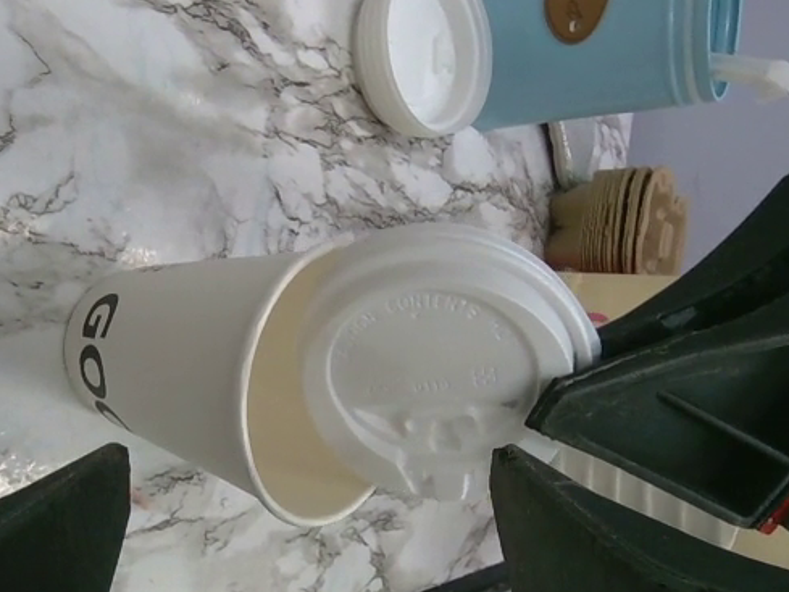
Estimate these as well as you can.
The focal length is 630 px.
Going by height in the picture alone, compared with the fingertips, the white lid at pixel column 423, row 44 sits higher.
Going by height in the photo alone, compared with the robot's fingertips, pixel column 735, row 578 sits lower.
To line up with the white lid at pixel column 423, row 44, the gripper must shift right.
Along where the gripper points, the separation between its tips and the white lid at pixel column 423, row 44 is 297 millimetres.
